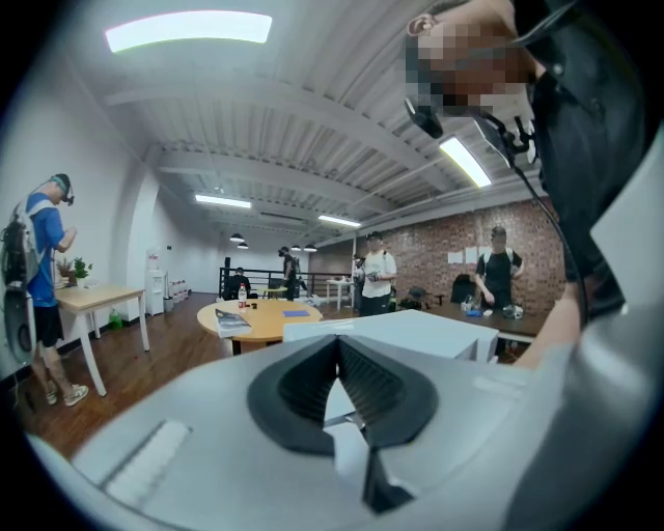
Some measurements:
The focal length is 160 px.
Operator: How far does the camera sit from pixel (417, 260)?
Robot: 10.6 ft
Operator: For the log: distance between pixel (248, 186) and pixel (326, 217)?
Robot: 6.2 ft
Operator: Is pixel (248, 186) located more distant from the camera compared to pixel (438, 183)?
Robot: yep
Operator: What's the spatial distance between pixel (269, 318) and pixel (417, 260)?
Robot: 10.6 ft
